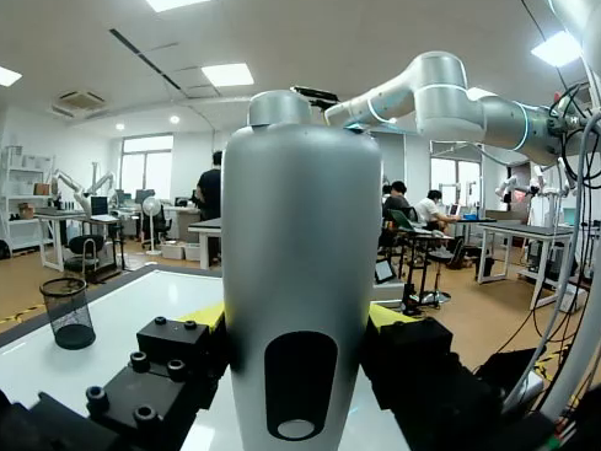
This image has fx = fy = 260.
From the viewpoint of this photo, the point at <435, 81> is 0.387 metres away.
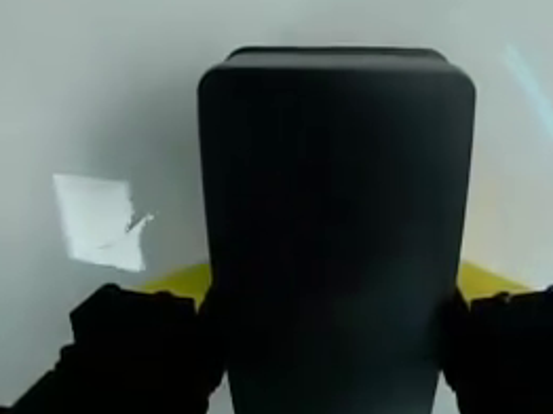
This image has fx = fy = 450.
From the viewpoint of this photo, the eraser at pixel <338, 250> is 0.088 metres away.
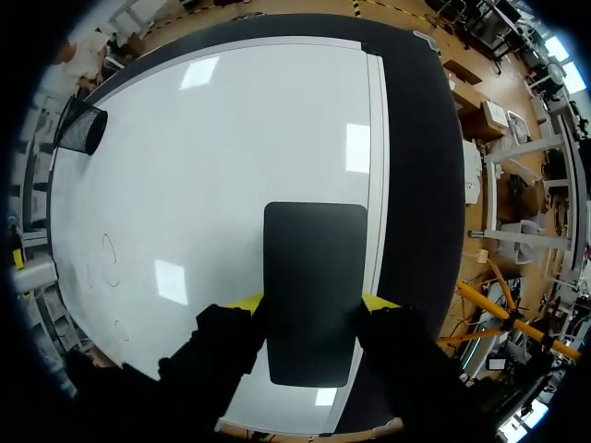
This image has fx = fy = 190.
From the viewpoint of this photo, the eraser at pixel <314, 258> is 0.089 metres away.
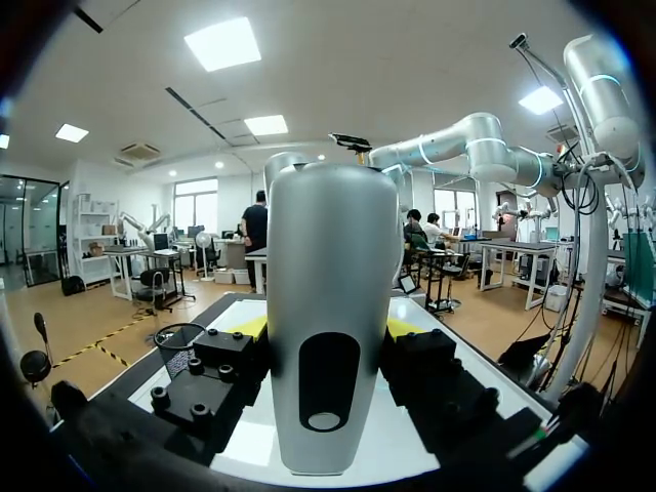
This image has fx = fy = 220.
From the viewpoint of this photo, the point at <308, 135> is 3.569 metres away.
